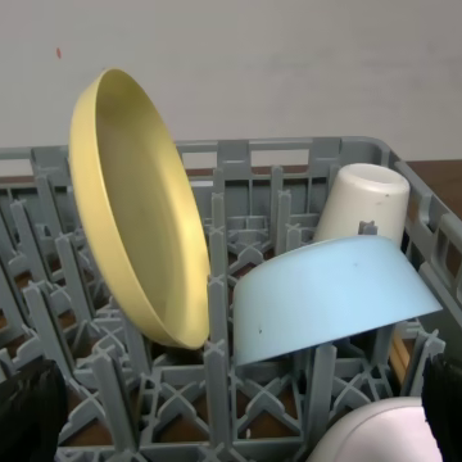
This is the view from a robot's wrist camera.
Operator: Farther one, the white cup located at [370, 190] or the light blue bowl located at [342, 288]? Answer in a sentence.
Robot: For the white cup located at [370, 190] versus the light blue bowl located at [342, 288], the deeper object is the white cup.
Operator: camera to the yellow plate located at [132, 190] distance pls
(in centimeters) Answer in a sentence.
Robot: The yellow plate located at [132, 190] sits 29.2 cm from the camera.
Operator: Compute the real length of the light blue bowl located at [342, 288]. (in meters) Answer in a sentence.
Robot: The true length of the light blue bowl located at [342, 288], not its pixel size, is 0.096 m.
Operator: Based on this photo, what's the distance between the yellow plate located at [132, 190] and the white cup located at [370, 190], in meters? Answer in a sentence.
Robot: A straight line from the yellow plate located at [132, 190] to the white cup located at [370, 190] would be 0.173 m long.
